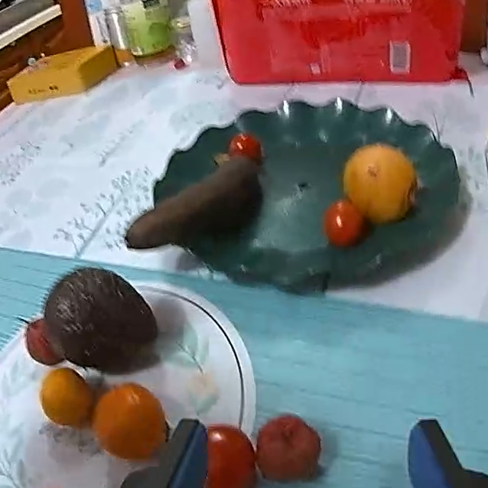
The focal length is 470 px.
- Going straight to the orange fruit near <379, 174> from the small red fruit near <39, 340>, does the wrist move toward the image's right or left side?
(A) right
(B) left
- (A)
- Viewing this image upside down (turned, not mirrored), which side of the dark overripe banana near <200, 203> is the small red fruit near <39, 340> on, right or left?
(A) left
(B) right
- (B)
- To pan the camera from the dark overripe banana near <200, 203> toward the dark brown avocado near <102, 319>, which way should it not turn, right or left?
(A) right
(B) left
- (A)
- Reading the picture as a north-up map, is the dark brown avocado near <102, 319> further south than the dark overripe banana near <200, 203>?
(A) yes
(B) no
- (A)
